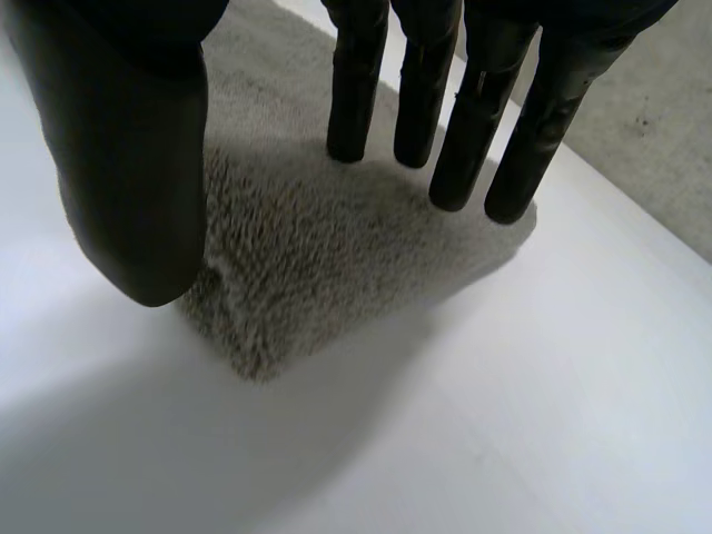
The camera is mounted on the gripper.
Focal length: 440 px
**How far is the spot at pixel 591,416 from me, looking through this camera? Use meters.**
Approx. 0.201m

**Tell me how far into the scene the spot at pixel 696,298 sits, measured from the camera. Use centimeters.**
Approx. 41.1cm

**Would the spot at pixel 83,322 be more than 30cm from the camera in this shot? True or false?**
False

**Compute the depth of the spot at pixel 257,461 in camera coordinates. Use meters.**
Approx. 0.121m

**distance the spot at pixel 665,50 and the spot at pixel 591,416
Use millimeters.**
Approx. 529mm

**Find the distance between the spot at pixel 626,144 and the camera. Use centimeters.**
Approx. 57.0cm

